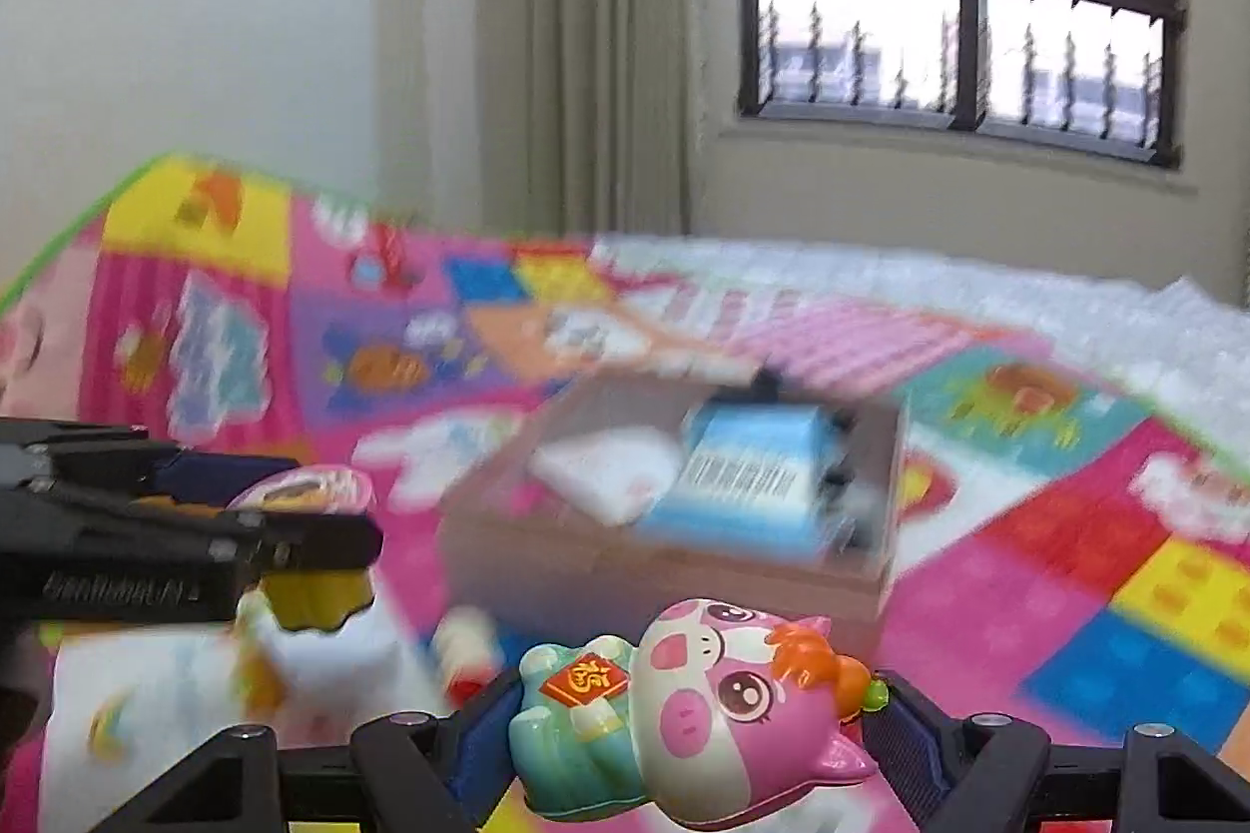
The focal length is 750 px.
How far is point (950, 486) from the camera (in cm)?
46.3
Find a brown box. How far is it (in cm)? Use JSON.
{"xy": [567, 577], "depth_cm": 30.7}
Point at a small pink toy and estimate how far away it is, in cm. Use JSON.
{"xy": [745, 698], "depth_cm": 11.1}
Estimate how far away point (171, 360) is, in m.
0.477
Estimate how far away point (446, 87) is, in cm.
142.0
